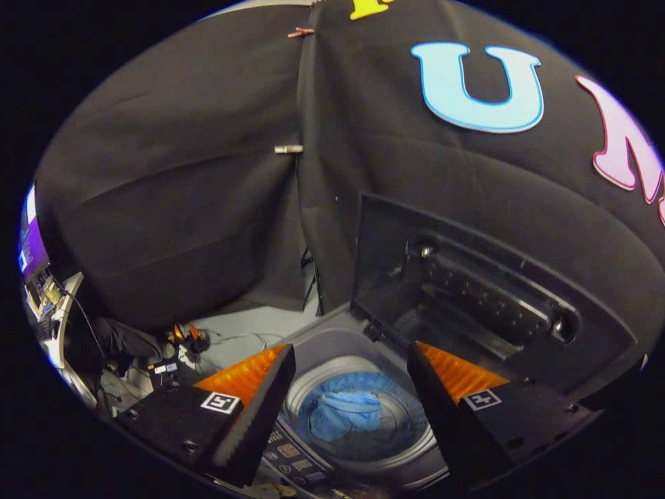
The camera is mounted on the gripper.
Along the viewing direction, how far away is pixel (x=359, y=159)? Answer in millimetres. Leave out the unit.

647

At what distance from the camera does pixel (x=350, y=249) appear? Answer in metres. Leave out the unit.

0.876

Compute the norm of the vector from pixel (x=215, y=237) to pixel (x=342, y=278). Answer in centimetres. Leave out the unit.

55.8

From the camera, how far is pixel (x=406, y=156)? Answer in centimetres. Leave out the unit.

52.1

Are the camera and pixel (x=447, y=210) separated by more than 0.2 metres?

yes

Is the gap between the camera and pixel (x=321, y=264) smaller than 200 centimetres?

yes

